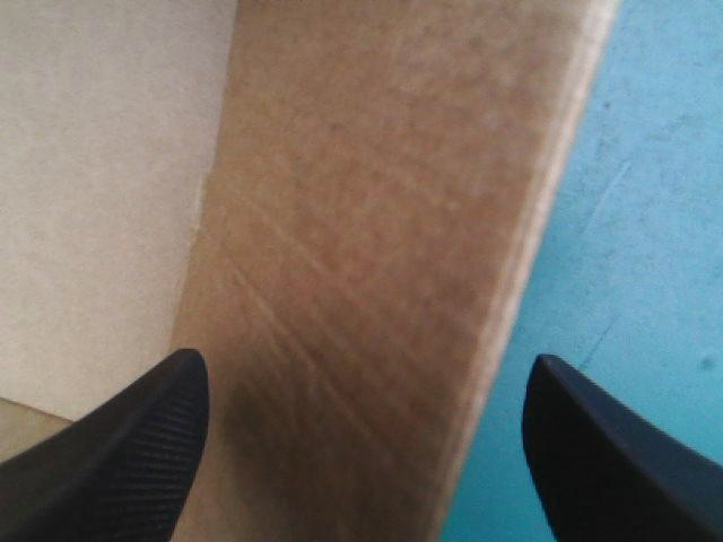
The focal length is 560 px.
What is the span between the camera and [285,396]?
0.111 m

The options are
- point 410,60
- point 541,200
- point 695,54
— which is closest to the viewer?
point 541,200

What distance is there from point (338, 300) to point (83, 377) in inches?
6.10

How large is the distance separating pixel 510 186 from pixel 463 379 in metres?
0.025

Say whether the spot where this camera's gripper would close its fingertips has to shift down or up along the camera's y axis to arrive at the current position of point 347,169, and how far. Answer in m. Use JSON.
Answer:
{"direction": "up", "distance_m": 0.045}

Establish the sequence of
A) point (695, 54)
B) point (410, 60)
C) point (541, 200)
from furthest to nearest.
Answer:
point (695, 54), point (410, 60), point (541, 200)

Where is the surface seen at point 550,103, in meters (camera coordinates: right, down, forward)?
(0.022, -0.016, 0.063)

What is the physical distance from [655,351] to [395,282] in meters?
0.131

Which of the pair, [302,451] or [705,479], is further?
[302,451]

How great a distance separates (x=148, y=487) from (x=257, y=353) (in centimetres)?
3.7

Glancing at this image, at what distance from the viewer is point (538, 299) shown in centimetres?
17.9

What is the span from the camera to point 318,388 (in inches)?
3.93

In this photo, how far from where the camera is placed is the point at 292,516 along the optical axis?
0.104 m

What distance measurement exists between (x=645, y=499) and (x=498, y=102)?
5.6 cm

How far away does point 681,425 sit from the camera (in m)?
0.181

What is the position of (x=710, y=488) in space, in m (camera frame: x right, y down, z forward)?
(0.045, 0.032, 0.073)

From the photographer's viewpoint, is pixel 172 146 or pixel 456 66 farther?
pixel 172 146

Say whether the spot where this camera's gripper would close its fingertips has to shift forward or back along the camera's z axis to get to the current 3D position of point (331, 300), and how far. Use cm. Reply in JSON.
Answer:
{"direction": "back", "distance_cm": 2.4}

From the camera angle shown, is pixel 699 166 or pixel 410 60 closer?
pixel 410 60

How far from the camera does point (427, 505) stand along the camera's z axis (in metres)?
0.075

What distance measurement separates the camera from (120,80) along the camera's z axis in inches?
7.21

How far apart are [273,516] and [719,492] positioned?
77mm

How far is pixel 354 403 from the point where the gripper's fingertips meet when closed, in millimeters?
33

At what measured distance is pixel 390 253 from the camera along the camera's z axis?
0.279ft

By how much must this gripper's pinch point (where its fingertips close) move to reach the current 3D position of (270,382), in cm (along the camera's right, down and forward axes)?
(-2.0, -0.3, -0.6)

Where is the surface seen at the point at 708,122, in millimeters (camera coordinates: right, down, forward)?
(100, -35, 162)

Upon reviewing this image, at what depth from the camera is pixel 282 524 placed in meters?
0.107
